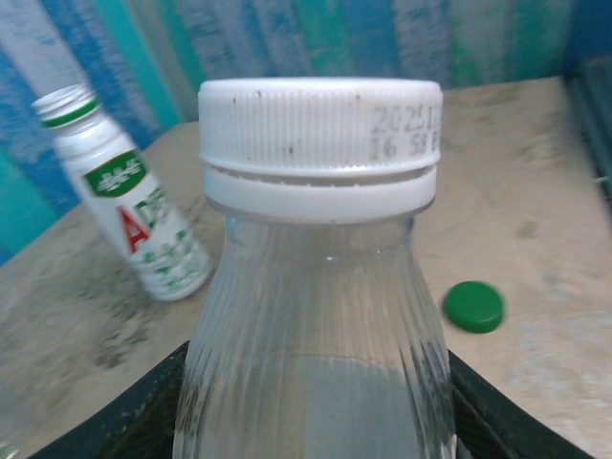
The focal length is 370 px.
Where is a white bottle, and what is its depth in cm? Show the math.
Position in the image: (105, 167)
Endpoints: (92, 211), (151, 171)
Size in the image = √((151 − 92)² + (211 − 171)²) = 71 px
Real size ≈ 5.6 cm
Distance = focal length × real size ÷ size in the image = 370 × 5.6 ÷ 71 = 29.2 cm
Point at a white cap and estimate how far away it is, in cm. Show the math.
Position in the image: (304, 150)
Endpoints: (320, 78), (320, 222)
Size in the image = 222 − 78 = 144 px
Real size ≈ 2.0 cm
Distance = focal length × real size ÷ size in the image = 370 × 2.0 ÷ 144 = 5.1 cm
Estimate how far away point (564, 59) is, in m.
0.550
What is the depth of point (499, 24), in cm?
54.7
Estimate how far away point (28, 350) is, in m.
0.366
